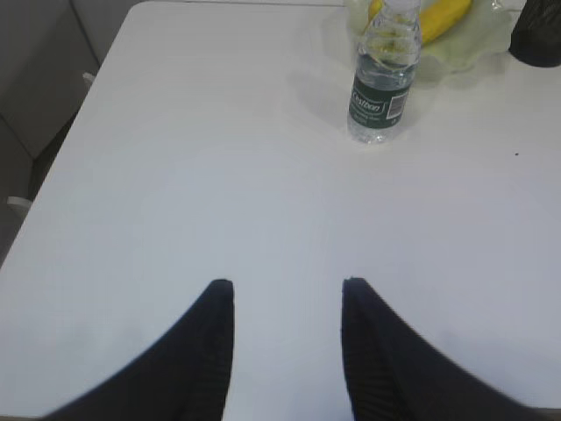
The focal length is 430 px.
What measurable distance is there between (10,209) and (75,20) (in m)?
0.640

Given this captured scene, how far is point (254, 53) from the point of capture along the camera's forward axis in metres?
0.604

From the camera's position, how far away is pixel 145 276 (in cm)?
39.9

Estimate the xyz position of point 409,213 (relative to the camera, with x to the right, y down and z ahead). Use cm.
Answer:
(13.0, 1.8, 43.8)

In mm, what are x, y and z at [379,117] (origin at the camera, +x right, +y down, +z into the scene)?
(105, -84, 462)

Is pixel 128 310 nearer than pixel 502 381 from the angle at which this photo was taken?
No

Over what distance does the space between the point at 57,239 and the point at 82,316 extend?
9.1 cm

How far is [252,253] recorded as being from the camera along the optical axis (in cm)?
41.2

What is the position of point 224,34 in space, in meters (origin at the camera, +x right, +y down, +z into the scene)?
(-0.082, -0.235, 0.632)

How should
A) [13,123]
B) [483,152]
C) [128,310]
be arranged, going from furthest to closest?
[13,123] → [483,152] → [128,310]

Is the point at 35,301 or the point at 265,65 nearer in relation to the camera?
the point at 35,301

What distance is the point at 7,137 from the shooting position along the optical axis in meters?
1.245

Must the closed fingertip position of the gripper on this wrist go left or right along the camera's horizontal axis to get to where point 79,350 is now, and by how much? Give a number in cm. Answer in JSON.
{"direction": "left", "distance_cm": 16.9}

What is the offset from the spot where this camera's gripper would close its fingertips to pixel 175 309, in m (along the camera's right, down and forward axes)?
(-0.095, 0.068, 0.259)

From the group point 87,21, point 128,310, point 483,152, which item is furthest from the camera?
point 87,21

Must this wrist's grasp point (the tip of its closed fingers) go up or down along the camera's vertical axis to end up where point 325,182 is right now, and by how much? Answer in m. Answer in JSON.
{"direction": "up", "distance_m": 0.046}

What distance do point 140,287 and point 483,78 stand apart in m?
0.486

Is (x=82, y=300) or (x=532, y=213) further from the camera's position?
(x=532, y=213)

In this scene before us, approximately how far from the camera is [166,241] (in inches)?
16.59

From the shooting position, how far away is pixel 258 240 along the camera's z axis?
0.420 m

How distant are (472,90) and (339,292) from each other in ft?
1.092

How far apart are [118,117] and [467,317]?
0.439m

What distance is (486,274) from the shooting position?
1.301ft

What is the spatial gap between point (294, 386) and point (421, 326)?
0.389 ft

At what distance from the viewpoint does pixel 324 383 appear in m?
0.342

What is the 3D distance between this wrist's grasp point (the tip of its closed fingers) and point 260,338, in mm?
259

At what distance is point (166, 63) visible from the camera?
59.1cm
